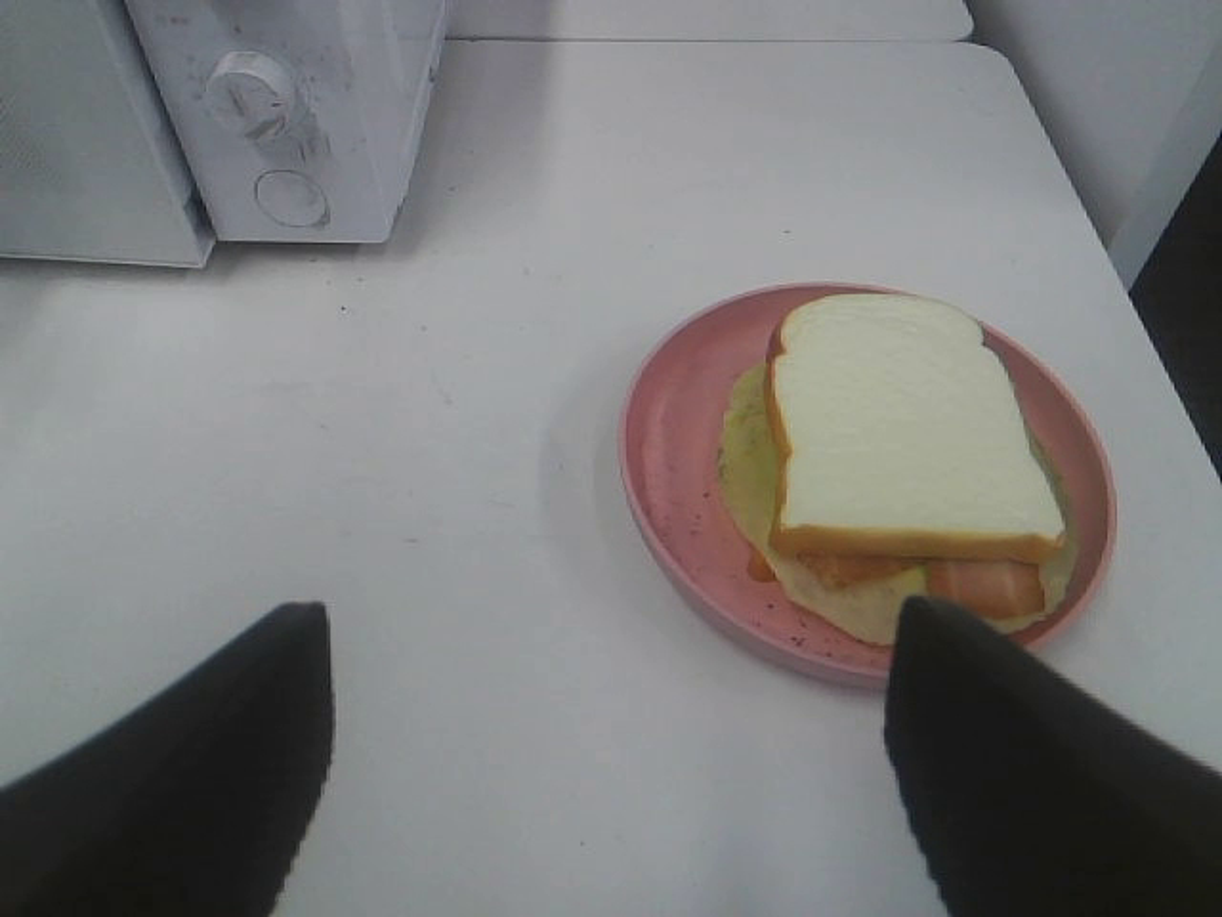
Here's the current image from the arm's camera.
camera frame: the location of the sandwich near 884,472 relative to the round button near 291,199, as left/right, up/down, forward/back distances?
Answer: 0.274 m to the right, 0.135 m down, 0.120 m back.
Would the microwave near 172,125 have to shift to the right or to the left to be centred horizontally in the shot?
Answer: Right.
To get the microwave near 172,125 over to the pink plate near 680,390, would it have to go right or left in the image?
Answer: Right.
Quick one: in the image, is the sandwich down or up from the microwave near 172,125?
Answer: Down.
